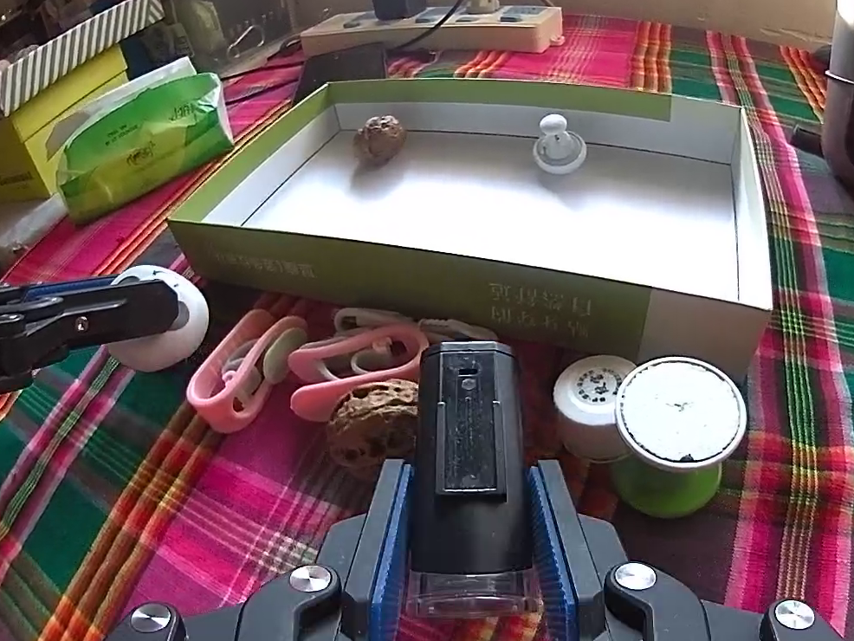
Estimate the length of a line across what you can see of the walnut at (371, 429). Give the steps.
Actual size: about 2.7 cm
Edges: (370, 480), (373, 384)
Apparent size = sqrt((373 - 370)^2 + (480 - 384)^2) = 96 px
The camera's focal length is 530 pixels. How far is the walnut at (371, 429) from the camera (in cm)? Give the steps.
Distance = focal length * actual size / apparent size = 530 * 2.7 / 96 = 14.9 cm
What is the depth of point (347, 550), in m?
0.087
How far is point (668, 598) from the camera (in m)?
0.072
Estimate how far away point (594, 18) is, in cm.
45.5
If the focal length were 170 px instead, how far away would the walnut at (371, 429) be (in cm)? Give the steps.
Distance = focal length * actual size / apparent size = 170 * 2.7 / 96 = 4.8 cm
